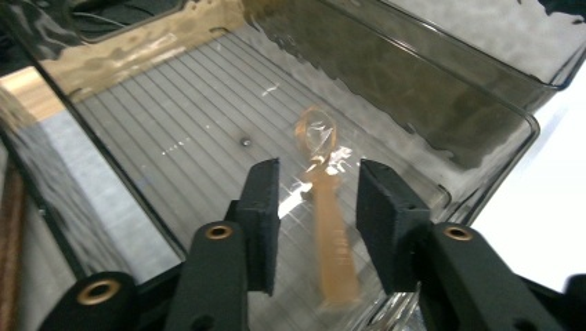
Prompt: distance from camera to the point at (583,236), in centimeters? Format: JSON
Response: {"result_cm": 19.5}

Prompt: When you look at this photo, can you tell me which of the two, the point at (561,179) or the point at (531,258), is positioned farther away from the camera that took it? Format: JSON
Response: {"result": "point at (561,179)"}

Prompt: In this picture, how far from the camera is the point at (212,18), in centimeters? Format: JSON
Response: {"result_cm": 27.1}

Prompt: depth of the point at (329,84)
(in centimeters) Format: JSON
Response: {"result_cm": 23.9}

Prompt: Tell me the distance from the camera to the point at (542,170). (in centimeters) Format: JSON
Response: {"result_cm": 22.1}

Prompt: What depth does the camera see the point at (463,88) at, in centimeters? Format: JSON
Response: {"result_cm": 16.5}

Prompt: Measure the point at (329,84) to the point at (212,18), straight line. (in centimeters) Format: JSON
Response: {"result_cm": 12.8}

